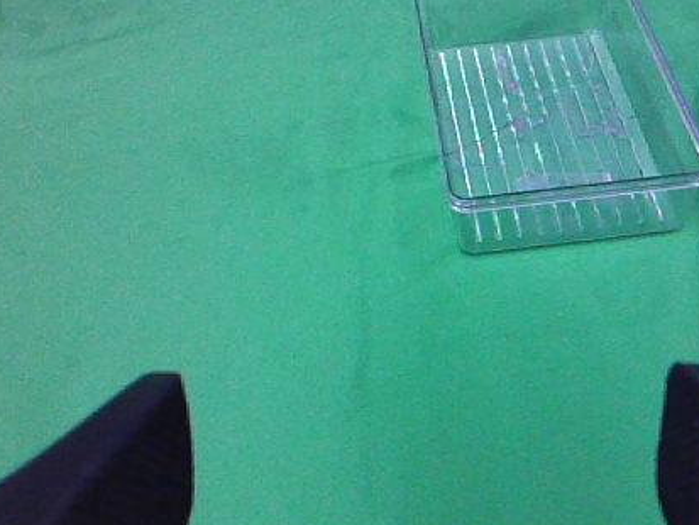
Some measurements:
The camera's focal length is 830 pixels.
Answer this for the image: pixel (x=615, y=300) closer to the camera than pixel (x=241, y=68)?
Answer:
yes
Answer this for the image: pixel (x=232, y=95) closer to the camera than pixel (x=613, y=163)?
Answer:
no
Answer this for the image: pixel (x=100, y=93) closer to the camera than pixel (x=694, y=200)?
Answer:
no
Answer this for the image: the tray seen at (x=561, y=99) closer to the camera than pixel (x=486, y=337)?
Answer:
no
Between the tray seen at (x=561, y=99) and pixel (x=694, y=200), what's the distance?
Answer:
107 millimetres
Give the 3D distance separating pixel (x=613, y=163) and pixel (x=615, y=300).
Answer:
94 millimetres
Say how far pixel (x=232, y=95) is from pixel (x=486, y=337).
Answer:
240 millimetres
